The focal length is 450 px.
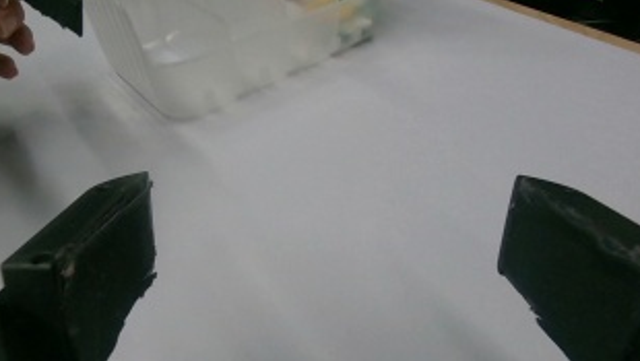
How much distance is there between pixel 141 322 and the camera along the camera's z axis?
8.06 inches

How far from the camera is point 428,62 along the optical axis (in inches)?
15.27

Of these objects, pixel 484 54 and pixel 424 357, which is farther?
pixel 484 54

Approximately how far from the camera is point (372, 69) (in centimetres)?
38.0

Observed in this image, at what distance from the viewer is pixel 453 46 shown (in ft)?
1.340

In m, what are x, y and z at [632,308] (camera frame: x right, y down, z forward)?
(0.044, 0.018, 0.067)

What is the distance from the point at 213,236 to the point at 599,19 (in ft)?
6.975

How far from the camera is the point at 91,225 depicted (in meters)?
0.068

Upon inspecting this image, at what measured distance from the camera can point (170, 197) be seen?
0.265 meters

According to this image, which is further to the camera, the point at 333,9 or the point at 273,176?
the point at 333,9

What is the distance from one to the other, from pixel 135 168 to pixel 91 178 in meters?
0.028

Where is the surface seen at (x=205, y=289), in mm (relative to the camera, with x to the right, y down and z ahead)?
(-57, 54, 219)

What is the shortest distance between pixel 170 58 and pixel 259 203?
0.202 m

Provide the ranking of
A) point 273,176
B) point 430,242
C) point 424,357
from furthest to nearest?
1. point 273,176
2. point 430,242
3. point 424,357

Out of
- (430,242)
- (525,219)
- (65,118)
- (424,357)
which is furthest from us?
(65,118)

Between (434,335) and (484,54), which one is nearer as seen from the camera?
(434,335)

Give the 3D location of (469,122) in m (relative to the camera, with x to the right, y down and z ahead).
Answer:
(0.104, -0.041, 0.324)

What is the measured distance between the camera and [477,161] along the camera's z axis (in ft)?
0.964

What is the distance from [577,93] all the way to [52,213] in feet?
1.228

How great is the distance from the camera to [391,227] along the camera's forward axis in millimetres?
252

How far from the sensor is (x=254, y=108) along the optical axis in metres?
0.334

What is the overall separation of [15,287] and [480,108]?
32.9 centimetres

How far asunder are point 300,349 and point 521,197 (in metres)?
0.138
